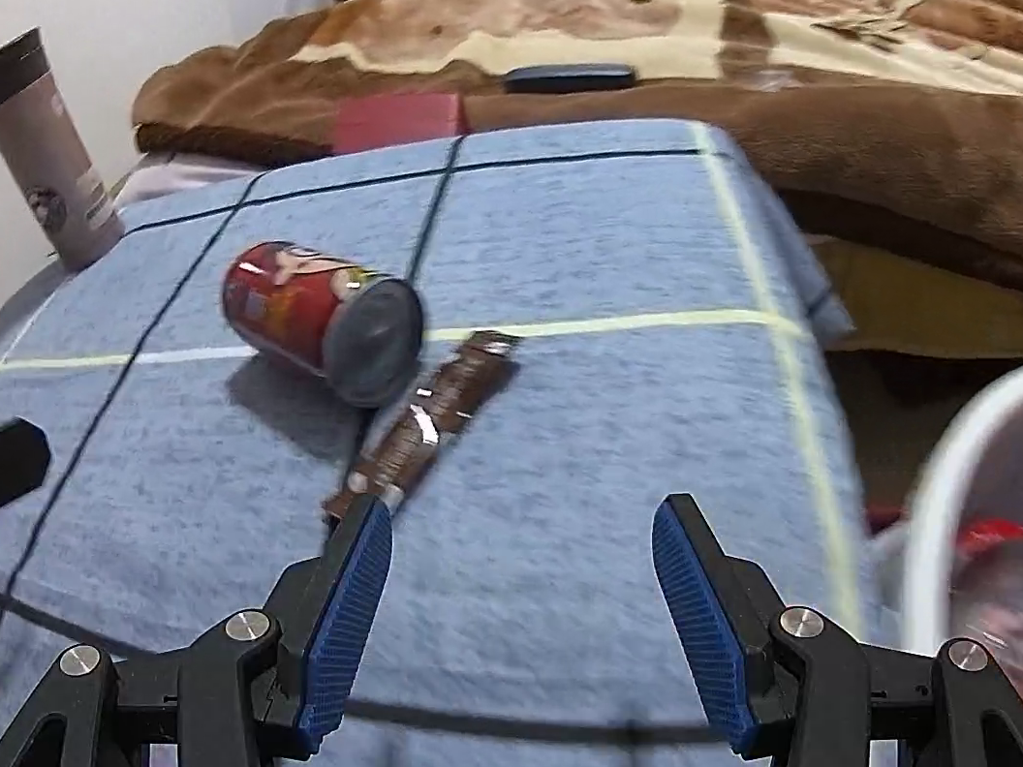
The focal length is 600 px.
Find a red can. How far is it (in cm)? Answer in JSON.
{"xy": [349, 324], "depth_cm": 20.1}
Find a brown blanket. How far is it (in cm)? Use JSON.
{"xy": [974, 128], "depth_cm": 41.2}
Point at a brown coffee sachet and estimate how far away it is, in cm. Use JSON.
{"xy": [441, 407], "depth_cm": 21.4}
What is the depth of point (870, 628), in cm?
13.3
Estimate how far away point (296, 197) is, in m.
0.381
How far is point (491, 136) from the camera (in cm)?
38.8
